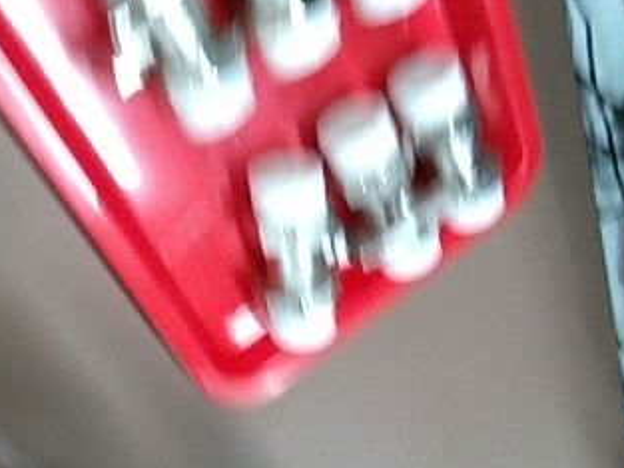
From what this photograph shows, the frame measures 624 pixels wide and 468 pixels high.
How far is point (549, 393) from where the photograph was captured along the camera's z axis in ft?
2.17

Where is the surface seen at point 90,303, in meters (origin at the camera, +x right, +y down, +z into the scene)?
(-0.124, 0.039, 0.422)

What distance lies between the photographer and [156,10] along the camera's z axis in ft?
1.14

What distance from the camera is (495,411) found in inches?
24.95

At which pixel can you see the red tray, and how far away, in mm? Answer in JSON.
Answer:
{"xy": [76, 116], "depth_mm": 373}

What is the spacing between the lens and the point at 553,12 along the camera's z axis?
50.6 cm

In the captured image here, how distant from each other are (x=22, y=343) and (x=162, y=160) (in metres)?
0.13

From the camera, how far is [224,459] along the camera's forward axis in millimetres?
513

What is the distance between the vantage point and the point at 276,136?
43.3 centimetres

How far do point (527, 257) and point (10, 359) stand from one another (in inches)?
14.54

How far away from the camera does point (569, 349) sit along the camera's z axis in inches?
25.57

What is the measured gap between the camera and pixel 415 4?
0.44 metres

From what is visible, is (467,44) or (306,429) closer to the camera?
(467,44)

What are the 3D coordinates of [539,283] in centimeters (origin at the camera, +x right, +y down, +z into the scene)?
(17.0, 3.8, 60.0)

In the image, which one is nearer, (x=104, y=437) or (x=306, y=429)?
(x=104, y=437)

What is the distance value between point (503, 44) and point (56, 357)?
1.008ft

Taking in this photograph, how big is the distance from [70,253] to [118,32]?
121 mm

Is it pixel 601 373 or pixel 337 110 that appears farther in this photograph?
pixel 601 373
